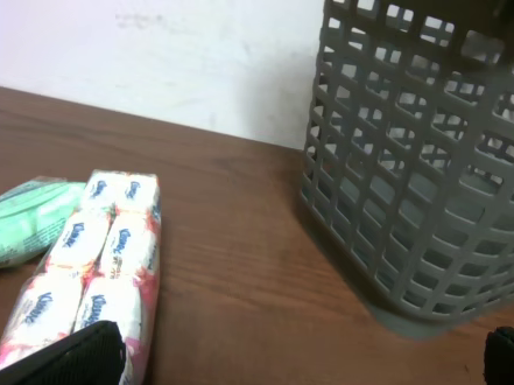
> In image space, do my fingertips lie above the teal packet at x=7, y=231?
no
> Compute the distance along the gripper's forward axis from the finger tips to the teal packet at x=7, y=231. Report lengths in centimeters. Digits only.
16.4
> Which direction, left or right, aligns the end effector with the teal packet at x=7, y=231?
left
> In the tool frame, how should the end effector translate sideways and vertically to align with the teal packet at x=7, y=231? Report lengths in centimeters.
21.4 left, 6.1 down
